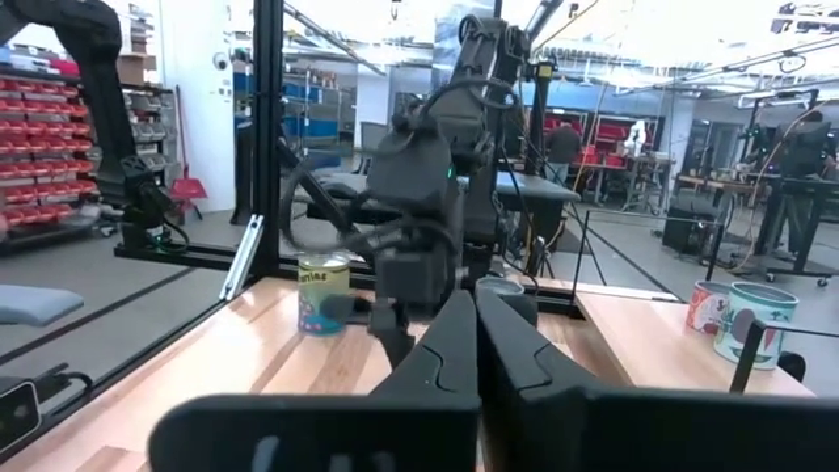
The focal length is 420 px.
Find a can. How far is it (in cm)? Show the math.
Location: (709, 300)
Endpoints: (702, 332), (714, 282)
Span in pixels = sqrt((714 - 702)**2 + (332 - 282)**2) = 51 px
True span ~ 7.0 cm
Distance from the camera = focal length * true span / span in pixels = 420 * 7.0 / 51 = 57.6 cm
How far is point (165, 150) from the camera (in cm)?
382.6
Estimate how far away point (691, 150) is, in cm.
439.7
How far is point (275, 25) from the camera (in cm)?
68.1
